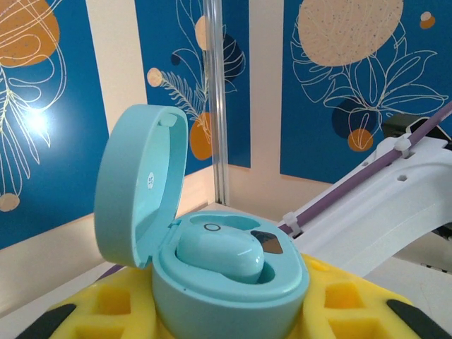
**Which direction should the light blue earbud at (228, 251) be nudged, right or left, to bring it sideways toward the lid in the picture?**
Left.

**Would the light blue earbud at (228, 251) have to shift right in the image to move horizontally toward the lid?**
No.

